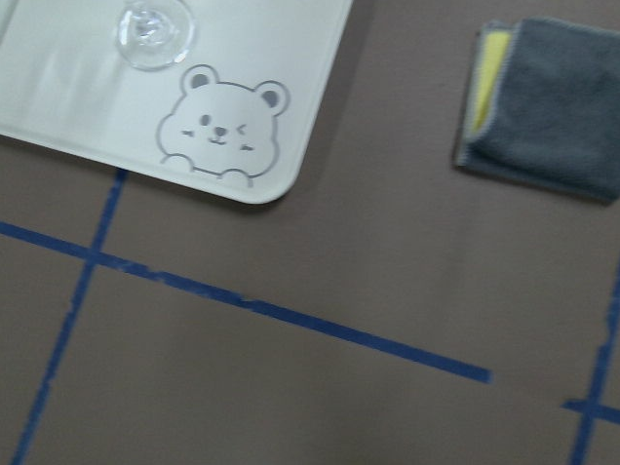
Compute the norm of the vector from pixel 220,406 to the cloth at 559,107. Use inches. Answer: 13.4 inches
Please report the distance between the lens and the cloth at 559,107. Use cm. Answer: 33.6 centimetres
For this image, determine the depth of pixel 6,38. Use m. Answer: 0.398 metres
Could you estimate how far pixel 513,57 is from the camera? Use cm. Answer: 34.7 centimetres
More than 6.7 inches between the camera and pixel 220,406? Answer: yep
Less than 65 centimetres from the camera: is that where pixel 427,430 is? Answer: yep
